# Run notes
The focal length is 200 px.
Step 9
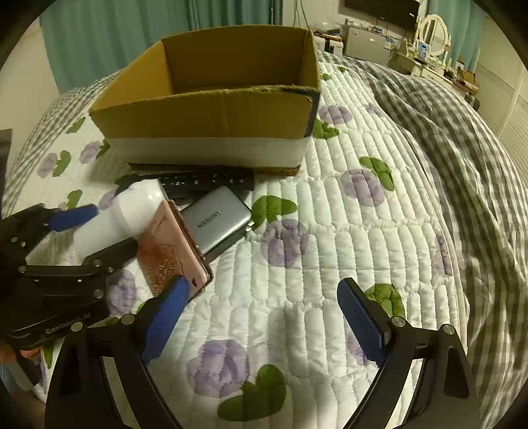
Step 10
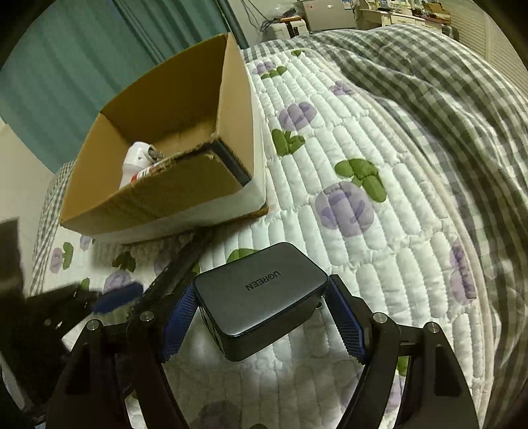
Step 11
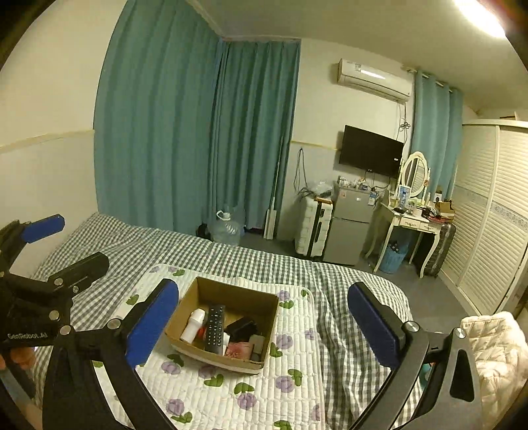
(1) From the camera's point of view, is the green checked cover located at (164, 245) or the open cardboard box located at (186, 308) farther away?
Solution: The green checked cover.
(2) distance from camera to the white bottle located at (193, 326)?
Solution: 0.443 metres.
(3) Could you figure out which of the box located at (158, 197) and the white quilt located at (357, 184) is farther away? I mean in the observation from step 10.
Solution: The white quilt.
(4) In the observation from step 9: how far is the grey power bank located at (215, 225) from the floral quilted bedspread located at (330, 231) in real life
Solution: 0.096 metres.
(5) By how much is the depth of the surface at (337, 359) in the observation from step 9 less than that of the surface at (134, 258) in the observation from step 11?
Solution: 0.495 metres.
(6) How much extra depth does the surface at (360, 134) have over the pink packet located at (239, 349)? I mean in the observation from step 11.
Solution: 1.426 metres.
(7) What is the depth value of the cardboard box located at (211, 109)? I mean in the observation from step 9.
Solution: 0.128 metres.
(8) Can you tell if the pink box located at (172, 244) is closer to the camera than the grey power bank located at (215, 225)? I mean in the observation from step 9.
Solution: Yes.
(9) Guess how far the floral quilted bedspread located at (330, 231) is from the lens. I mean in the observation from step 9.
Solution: 0.168 metres.
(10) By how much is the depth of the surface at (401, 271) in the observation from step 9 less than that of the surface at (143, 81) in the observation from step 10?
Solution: 0.044 metres.
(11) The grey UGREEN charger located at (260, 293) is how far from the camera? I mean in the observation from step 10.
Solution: 0.083 metres.
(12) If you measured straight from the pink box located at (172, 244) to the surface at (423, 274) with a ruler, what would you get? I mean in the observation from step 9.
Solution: 0.200 metres.
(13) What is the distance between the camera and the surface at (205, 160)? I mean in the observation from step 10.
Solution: 0.099 metres.
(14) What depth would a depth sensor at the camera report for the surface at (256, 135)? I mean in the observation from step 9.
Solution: 0.153 metres.
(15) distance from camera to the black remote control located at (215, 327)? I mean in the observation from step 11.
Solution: 0.430 metres.
